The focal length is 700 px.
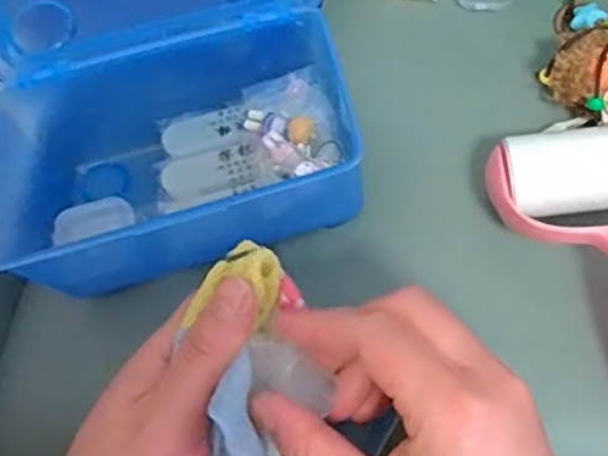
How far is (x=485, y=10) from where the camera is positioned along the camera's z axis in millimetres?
404

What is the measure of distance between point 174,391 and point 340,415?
6.2 centimetres

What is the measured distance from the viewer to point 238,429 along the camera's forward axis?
26.1cm

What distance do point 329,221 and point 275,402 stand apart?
11.1 centimetres

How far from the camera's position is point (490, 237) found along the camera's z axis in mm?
356

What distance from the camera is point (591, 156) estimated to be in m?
0.323

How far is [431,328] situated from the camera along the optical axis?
0.826 ft

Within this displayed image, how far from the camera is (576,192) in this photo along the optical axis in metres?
0.322

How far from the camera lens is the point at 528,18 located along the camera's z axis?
396 mm

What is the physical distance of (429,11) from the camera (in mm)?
418

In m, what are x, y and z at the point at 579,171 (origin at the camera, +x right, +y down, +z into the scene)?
(0.136, -0.027, 0.323)

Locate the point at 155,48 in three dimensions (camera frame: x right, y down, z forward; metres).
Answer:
(-0.069, -0.089, 0.353)

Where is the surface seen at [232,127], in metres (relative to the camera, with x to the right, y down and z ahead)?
(-0.034, -0.054, 0.373)

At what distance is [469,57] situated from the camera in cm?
39.9
